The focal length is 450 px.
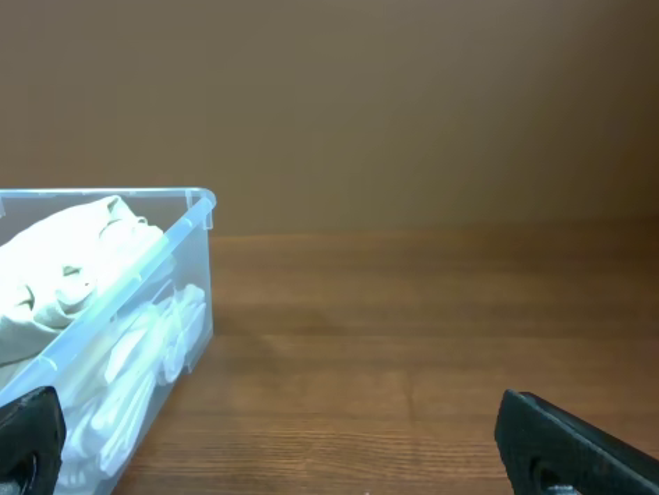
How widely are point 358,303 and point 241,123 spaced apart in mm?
270

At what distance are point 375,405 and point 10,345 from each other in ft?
0.801

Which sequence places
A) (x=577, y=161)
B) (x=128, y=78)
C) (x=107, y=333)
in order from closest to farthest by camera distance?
1. (x=107, y=333)
2. (x=128, y=78)
3. (x=577, y=161)

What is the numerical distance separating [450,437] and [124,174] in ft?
1.649

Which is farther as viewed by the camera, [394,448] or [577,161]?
[577,161]

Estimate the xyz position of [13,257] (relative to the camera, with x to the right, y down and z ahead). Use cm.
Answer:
(-23.6, 0.7, 31.6)

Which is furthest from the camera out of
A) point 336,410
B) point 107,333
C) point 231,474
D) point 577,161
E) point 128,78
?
point 577,161

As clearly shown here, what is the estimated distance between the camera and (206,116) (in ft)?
1.819

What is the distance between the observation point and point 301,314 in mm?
456

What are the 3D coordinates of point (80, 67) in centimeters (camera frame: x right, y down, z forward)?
(-30.2, -21.8, 51.9)

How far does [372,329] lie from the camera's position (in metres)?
0.429

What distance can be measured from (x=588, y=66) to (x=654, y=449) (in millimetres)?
425

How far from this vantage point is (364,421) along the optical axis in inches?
12.97

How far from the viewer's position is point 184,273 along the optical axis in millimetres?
350

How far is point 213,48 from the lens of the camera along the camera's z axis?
1.693 ft

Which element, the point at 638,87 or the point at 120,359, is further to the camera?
the point at 638,87

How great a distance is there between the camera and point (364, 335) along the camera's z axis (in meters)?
0.422

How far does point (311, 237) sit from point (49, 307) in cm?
41.7

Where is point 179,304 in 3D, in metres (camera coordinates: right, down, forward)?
(-0.118, 0.045, 0.345)

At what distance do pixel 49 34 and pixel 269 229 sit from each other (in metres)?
0.358

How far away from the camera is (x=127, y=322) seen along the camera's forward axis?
0.889 ft

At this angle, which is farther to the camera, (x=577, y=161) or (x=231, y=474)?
(x=577, y=161)

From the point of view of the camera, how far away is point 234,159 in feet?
1.912
